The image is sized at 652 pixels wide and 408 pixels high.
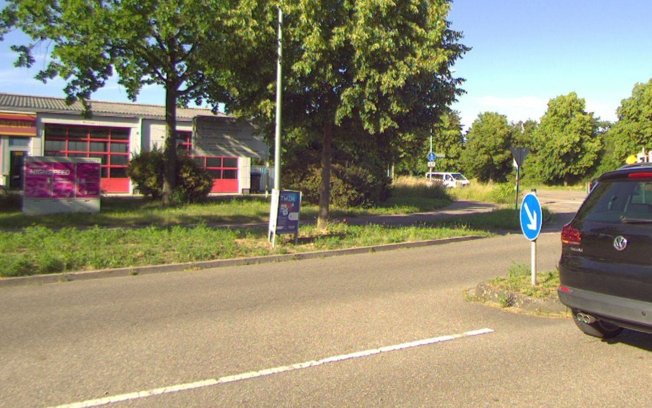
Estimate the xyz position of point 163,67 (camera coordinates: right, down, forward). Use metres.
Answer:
(-5.52, -4.50, 18.99)

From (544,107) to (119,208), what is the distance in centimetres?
7152

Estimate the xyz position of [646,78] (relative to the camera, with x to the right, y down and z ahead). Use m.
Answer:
(36.74, -13.78, 58.60)

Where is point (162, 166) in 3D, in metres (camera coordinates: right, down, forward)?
(-5.71, -1.29, 19.84)

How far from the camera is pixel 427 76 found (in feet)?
40.9

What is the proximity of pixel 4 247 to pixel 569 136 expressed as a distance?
212 ft

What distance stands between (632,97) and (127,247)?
6399cm

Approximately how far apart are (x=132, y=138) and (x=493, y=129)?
5786 centimetres

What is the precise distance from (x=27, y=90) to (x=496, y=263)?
33.5 meters

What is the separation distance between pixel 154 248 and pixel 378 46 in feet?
19.7

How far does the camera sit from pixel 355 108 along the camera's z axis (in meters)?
13.5

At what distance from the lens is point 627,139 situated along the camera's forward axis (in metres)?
58.6

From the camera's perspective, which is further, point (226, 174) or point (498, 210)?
point (226, 174)

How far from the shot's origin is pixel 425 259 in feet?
33.3

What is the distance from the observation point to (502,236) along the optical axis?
14.1 m

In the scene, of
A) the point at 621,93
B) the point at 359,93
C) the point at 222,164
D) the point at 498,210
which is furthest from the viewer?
the point at 621,93

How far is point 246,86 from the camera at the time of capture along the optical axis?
12.5m

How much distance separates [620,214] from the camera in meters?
4.27

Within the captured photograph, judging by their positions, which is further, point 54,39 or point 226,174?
point 226,174

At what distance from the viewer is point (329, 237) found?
39.7 feet

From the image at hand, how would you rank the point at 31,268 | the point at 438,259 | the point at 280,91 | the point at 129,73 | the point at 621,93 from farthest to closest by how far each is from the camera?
the point at 621,93
the point at 129,73
the point at 280,91
the point at 438,259
the point at 31,268

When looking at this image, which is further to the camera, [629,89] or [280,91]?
[629,89]

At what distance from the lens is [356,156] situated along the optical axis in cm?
2549
